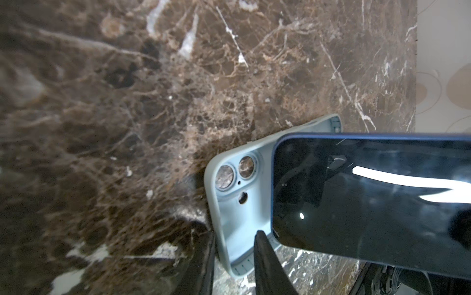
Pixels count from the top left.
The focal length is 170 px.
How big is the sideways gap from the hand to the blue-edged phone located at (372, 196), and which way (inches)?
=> That's 2.9 inches right.
